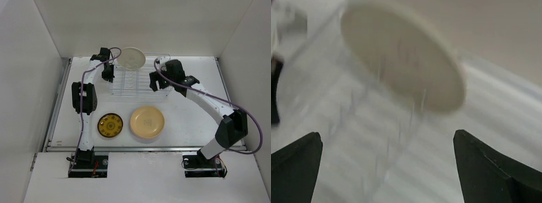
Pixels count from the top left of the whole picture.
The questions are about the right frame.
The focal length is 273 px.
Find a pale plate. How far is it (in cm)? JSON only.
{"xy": [402, 55], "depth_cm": 35.4}
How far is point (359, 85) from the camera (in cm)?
46.4
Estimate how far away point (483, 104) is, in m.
0.440
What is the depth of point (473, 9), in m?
0.425
